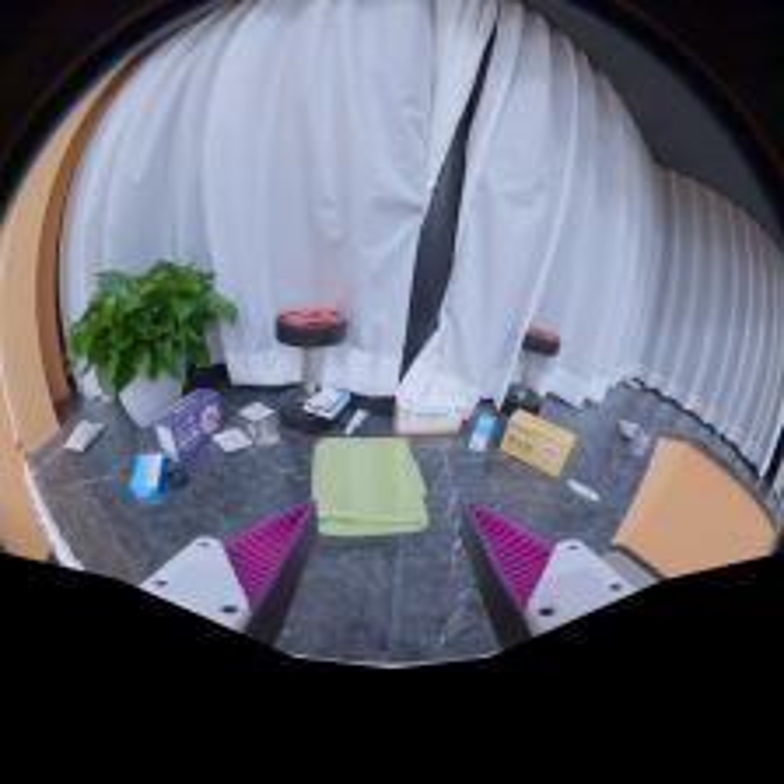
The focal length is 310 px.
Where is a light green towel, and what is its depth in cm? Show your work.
Position in the image: (362, 484)
Endpoints: (313, 486), (421, 486)
Apparent span = 421 - 313 = 108 px
Actual span ≈ 19.2 cm
Distance from the camera = focal length × actual span / apparent span = 310 × 19.2 / 108 = 55.1 cm
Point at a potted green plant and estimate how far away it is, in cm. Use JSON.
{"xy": [141, 337], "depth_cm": 45.0}
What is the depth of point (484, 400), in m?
0.958
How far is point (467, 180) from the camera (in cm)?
55.9
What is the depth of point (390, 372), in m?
0.743
